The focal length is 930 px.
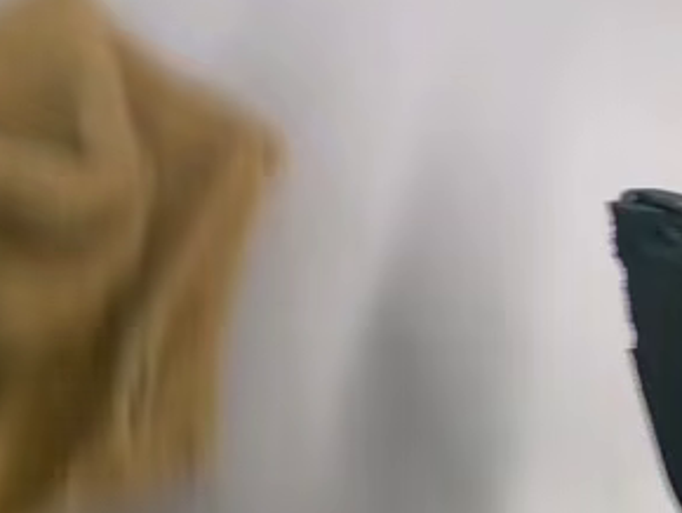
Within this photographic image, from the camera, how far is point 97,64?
0.18m

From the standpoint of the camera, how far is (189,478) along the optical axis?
0.16 metres

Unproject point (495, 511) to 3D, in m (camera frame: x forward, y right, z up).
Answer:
(0.162, 0.024, -0.041)

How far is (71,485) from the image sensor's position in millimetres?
154

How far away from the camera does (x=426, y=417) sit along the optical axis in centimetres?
17.0

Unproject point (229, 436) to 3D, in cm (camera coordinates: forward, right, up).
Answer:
(16.4, -2.0, -3.1)

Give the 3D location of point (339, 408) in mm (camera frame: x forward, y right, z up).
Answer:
(170, -1, -26)

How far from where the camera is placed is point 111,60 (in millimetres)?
186

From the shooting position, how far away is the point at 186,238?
0.18 metres

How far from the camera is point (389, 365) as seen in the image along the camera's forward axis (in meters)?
0.17

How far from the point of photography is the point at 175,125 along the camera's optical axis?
189 millimetres

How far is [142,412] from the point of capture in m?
0.16
